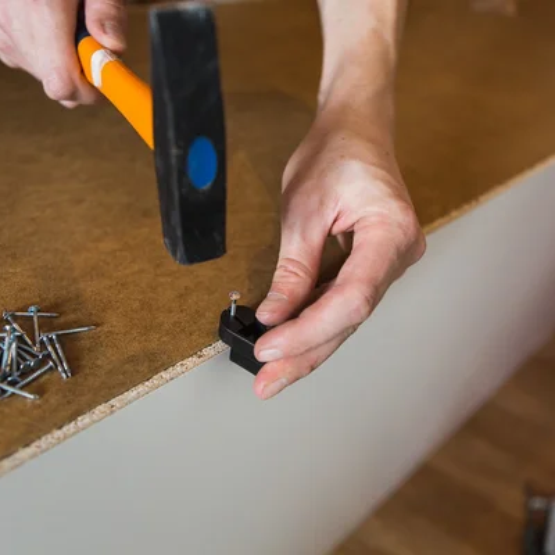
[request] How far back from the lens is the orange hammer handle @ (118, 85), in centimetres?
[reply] 47 cm
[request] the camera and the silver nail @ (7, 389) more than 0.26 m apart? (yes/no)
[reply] Yes
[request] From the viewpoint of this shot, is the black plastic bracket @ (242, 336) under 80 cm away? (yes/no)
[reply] Yes
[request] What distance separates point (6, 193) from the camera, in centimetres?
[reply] 58 cm
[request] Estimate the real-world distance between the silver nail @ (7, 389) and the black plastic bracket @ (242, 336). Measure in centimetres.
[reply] 10 cm
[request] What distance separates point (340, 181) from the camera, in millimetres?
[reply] 515 mm
